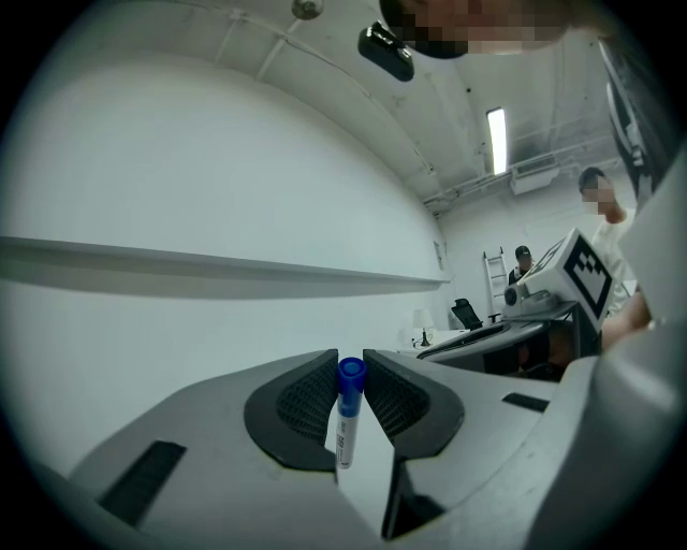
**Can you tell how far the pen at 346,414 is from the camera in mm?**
About 105 mm.

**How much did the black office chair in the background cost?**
I can't tell the chair's price from the photo.

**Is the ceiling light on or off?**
It's on.

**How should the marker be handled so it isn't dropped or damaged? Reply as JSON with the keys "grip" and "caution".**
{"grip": "Hold it gently but firmly around its sides", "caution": "Avoid squeezing too hard or pulling the cap off"}

